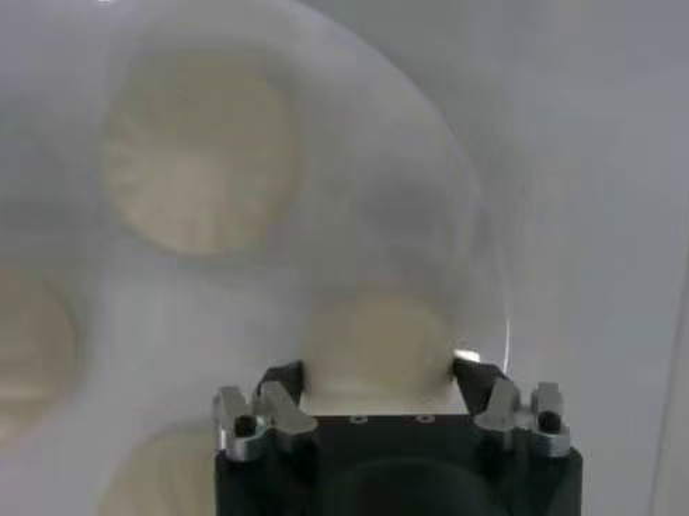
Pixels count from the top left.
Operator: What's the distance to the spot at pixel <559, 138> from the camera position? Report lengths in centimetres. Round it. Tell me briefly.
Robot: Relative to the camera, the spot at pixel <559, 138> sits at a depth of 27 centimetres.
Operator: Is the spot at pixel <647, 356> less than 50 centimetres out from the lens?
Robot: Yep.
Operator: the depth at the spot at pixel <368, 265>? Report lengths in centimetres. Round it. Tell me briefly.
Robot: The range from the camera to the spot at pixel <368, 265> is 24 centimetres.
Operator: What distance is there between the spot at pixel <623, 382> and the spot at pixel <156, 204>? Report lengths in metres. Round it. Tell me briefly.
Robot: Between the spot at pixel <623, 382> and the spot at pixel <156, 204>, the distance is 0.31 metres.
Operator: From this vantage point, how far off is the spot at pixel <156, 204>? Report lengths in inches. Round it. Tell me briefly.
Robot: The spot at pixel <156, 204> sits 8 inches from the camera.
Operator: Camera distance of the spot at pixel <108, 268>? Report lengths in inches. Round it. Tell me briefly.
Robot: The range from the camera to the spot at pixel <108, 268> is 8 inches.
